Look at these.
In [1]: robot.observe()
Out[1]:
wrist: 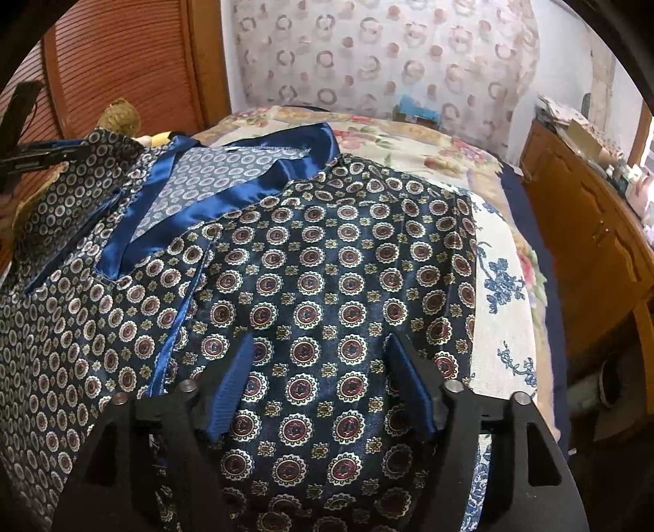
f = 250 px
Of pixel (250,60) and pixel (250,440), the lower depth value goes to pixel (250,440).
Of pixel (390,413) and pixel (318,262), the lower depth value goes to pixel (390,413).
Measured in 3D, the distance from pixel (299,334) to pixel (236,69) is 2.396m.
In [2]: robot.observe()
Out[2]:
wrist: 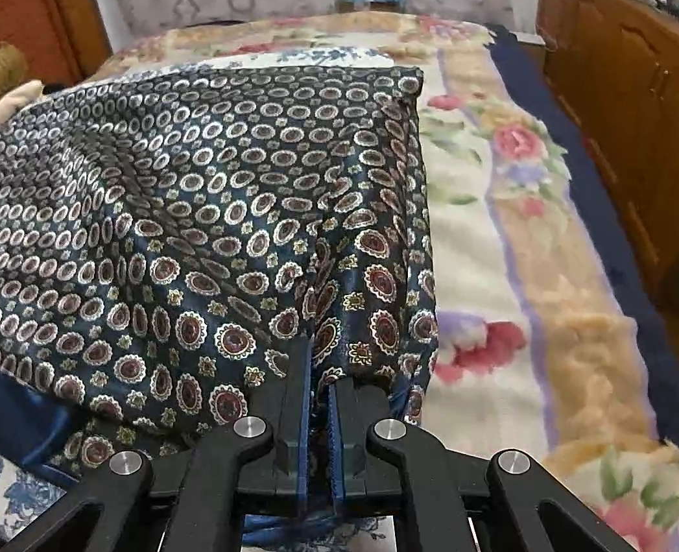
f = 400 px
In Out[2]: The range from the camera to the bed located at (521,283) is 0.500m.
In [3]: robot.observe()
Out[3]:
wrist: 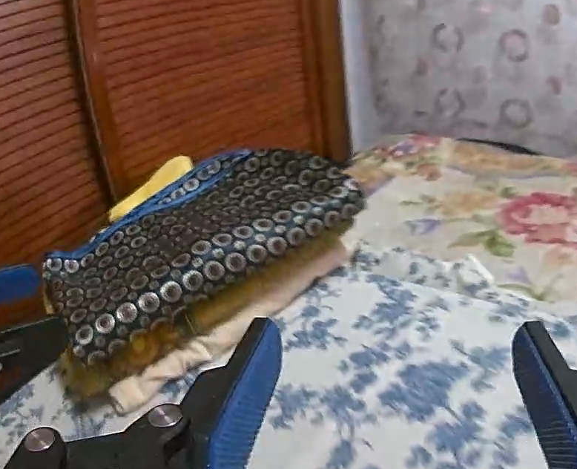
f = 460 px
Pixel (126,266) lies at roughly 0.398m from the camera.
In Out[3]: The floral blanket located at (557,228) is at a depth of 0.932m.
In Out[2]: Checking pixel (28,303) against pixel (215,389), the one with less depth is pixel (215,389).
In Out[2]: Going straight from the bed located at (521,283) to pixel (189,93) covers 0.455m.
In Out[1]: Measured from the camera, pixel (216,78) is 1.467m away.
